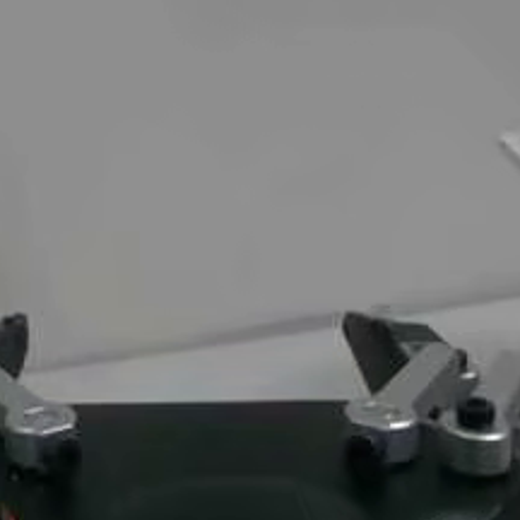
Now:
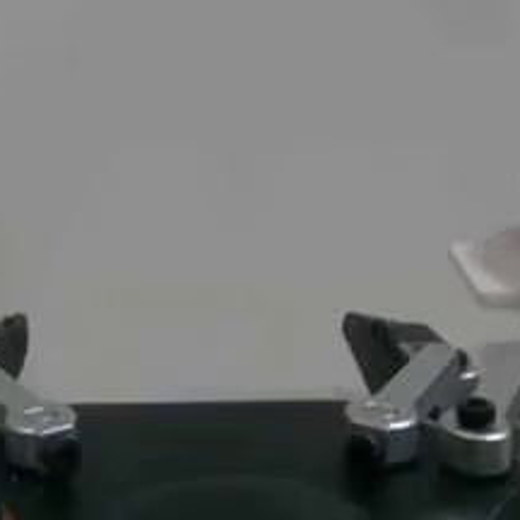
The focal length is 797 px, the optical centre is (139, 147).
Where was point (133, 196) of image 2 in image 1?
[155, 123]
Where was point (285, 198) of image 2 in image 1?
[312, 113]
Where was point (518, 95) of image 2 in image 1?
out of view
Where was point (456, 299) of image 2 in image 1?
[496, 205]
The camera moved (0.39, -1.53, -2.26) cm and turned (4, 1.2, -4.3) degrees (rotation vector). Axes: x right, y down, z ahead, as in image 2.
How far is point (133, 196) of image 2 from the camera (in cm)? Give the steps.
Match in image 1: (155, 123)
Lens distortion: small
Corrected for the turn = (155, 123) rotated by (-4, -1.2, 4.3) degrees = (138, 179)
Disparity in y = 179 - 196 = -17 px
Pixels from centre = 179 - 147 = 32 px
Depth = (focal length * move down - pixels from centre * move ahead) / disparity = (797 * (-1.53) - 32 * (-2.26)) / (-17) = (-1219.41 - (-72.32)) / (-17) = -1147.09 / (-17) = 67.5 cm
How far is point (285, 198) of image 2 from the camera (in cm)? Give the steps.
Match in image 1: (312, 113)
Lens distortion: small
Corrected for the turn = (312, 113) rotated by (-4, -1.2, 4.3) degrees = (295, 181)
Disparity in y = 181 - 198 = -17 px
Pixels from centre = 181 - 147 = 34 px
Depth = (focal length * move down - pixels from centre * move ahead) / disparity = (797 * (-1.53) - 34 * (-2.26)) / (-17) = (-1219.41 - (-76.84)) / (-17) = -1142.57 / (-17) = 67.2 cm
